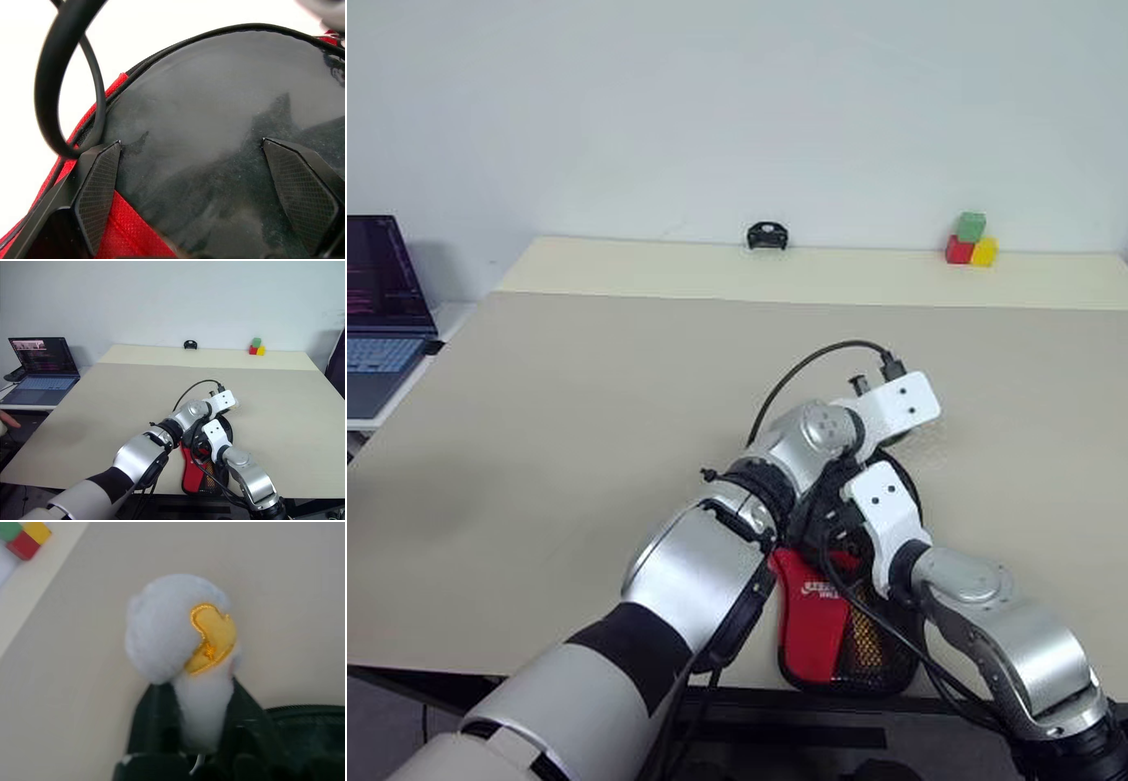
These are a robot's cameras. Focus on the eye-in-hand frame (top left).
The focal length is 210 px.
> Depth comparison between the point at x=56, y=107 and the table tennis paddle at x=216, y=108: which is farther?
the table tennis paddle at x=216, y=108
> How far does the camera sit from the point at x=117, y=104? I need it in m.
roughly 0.110 m
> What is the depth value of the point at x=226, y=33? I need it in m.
roughly 0.136 m
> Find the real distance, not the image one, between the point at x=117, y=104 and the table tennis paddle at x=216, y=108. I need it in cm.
roughly 5.1 cm
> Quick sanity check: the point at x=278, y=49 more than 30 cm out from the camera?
nope
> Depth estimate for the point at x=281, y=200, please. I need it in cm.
roughly 8.3 cm
